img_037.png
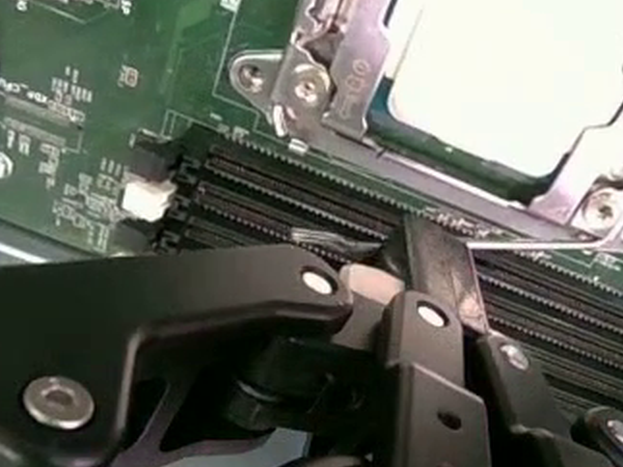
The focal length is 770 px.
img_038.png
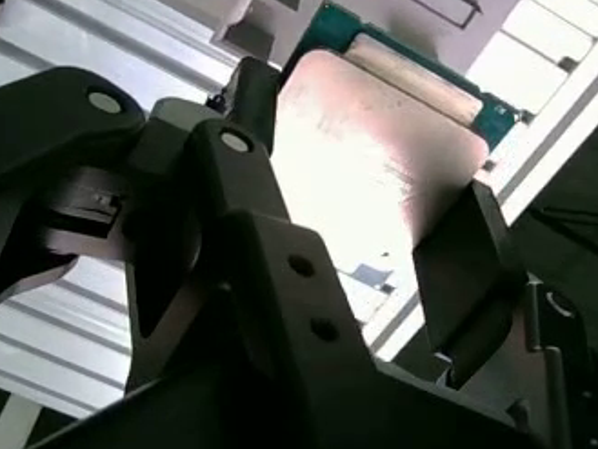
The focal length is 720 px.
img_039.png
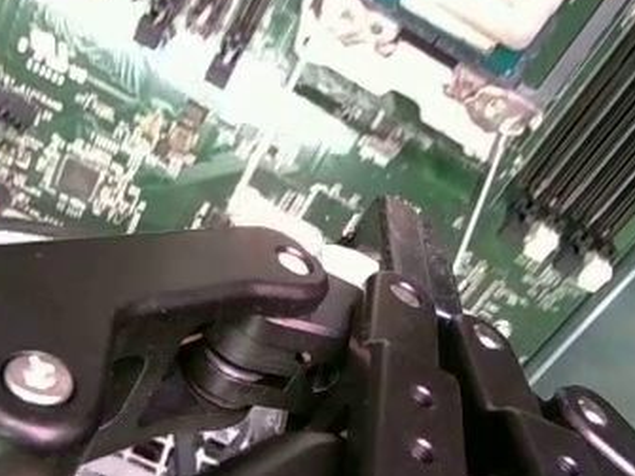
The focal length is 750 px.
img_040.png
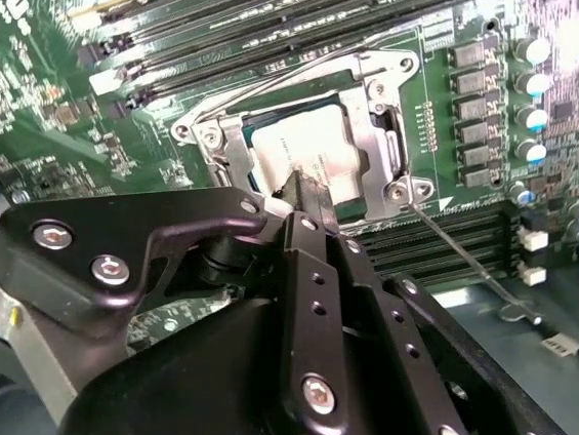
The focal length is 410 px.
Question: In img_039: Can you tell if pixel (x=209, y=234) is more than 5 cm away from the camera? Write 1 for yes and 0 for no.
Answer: 1

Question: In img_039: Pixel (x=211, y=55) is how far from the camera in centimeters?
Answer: 20.8 cm

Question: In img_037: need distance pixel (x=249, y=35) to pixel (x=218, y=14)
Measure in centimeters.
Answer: 0.7 cm

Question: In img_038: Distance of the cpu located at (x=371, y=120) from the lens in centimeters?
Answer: 14.1 cm

